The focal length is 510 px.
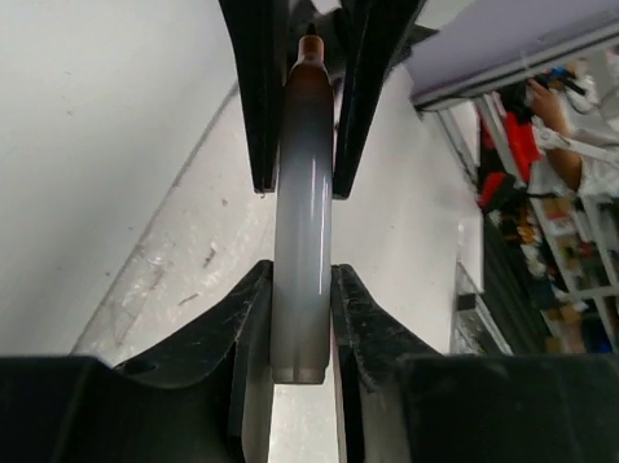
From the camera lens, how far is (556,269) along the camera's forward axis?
4.31 m

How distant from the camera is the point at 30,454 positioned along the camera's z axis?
32 mm

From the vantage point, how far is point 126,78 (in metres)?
0.33

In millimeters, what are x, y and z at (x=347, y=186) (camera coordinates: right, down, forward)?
(10, -12, 136)

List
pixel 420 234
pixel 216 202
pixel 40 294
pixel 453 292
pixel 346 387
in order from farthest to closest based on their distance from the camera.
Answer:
pixel 453 292, pixel 420 234, pixel 216 202, pixel 40 294, pixel 346 387

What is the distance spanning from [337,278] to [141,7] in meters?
0.31

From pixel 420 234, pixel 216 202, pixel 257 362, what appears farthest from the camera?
pixel 420 234

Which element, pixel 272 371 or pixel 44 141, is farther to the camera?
pixel 44 141

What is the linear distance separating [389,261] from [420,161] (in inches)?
9.76

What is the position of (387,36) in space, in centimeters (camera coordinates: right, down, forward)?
(1.7, -4.2, 10.7)

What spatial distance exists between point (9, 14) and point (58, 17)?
0.03 metres

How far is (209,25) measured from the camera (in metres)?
0.42

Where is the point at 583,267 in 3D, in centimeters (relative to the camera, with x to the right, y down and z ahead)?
(237.2, 30.9, 430.2)

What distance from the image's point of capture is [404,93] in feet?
2.61

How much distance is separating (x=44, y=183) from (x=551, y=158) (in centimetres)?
165.0

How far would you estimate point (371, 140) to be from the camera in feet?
2.12

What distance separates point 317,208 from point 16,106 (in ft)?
0.71

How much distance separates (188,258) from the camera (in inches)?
13.57

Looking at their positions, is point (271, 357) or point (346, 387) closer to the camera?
point (346, 387)

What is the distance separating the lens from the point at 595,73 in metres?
0.77

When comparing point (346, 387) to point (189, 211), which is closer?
point (346, 387)

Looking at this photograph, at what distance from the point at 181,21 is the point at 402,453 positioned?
1.354 ft

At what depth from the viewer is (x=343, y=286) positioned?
4.64 inches
